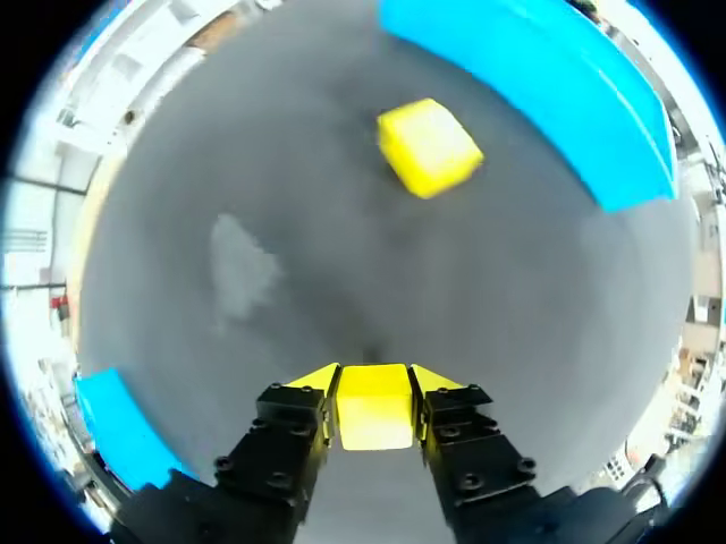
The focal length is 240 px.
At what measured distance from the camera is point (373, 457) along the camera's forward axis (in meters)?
0.12

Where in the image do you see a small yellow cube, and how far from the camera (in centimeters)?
(373,418), 8.3 centimeters

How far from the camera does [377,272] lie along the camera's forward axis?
12.2 cm

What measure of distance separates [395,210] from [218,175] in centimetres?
12.0

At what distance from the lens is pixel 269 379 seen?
12.5 centimetres

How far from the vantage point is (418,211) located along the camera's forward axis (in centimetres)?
12.0

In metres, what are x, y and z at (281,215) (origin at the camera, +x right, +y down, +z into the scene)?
(-0.051, -0.034, 0.123)

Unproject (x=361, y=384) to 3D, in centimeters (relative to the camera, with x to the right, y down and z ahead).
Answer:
(-0.5, 4.4, 9.0)

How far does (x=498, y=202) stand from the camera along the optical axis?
0.12m

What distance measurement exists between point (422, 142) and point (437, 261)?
60mm

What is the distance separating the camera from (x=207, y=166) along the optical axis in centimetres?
12.4

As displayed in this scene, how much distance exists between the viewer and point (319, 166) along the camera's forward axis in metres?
0.12

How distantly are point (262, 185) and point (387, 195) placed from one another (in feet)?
0.24

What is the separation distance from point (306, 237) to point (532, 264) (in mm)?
129

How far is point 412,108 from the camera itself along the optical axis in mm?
89
